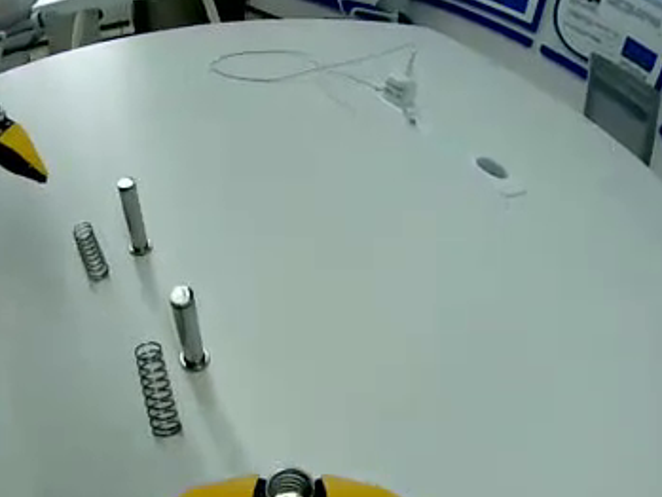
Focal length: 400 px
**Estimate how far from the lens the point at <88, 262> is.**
23.6 cm

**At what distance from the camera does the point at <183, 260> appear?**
26.1 cm

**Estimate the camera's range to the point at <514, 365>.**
24.3 cm

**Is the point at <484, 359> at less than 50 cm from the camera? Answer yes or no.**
yes

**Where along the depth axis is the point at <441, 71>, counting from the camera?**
71.4 cm

